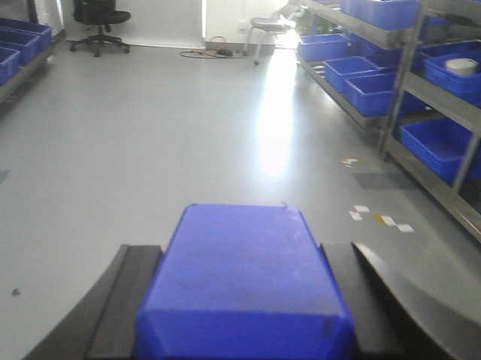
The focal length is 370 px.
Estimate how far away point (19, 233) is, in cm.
155.8
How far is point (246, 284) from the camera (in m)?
0.082
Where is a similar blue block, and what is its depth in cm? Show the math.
Location: (244, 289)
Edge pixels: (152, 282), (334, 282)
Size in the image = 334 - 152 = 182 px
True size ≈ 4.1 cm
Distance = focal length · true size / size in the image = 370 · 4.1 / 182 = 8.3 cm
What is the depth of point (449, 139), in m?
2.129
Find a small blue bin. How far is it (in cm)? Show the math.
Location: (351, 65)
Edge pixels: (325, 78), (378, 69)
Size in the image = √((378 - 325)² + (78 - 69)²) = 54 px
True size ≈ 41.5 cm
Distance = focal length · true size / size in the image = 370 · 41.5 / 54 = 284.4 cm
